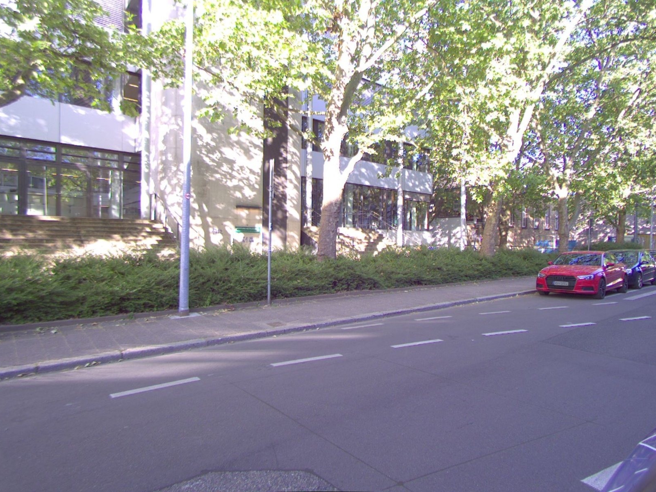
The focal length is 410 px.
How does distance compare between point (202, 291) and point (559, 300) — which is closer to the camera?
point (202, 291)

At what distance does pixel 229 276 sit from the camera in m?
9.40

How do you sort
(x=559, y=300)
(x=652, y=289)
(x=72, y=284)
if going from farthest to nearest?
(x=652, y=289), (x=559, y=300), (x=72, y=284)

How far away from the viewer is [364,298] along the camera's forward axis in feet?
34.3

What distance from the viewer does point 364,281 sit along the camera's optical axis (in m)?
11.7

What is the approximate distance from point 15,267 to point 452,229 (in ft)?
134

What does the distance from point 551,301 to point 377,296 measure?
4.70 meters

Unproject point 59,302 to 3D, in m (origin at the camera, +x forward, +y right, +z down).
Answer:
(6.97, -4.62, 0.93)

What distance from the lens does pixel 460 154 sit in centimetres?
1661

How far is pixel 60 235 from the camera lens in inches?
515

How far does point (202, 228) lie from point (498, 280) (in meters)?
11.9

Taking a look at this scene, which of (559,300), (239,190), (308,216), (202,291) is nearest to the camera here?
(202,291)

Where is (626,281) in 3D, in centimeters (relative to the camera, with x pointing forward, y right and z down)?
(1373, 1001, 116)

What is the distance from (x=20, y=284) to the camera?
6.76 m

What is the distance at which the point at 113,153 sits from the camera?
19.7 meters

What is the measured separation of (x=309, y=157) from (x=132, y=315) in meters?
15.3

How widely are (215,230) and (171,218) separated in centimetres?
178

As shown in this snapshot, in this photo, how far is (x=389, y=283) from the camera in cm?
1244

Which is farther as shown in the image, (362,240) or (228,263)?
(362,240)

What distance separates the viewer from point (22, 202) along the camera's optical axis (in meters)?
16.9

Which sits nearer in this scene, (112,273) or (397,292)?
(112,273)

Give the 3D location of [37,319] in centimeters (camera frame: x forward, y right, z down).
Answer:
(672, -482, 117)

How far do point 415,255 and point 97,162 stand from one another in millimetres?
18717
